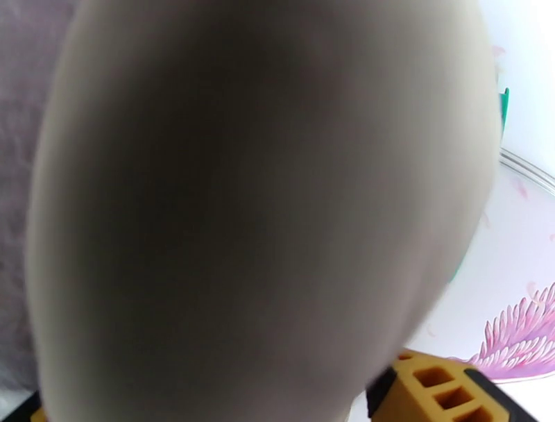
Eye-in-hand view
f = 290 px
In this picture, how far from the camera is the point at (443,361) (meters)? 0.067 meters
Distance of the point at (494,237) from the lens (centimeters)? 52.2 centimeters
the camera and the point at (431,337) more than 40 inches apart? no
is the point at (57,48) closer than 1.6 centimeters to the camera no
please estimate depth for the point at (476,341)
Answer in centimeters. 48.9 centimeters
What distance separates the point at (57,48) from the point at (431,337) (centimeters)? 72.4 centimeters
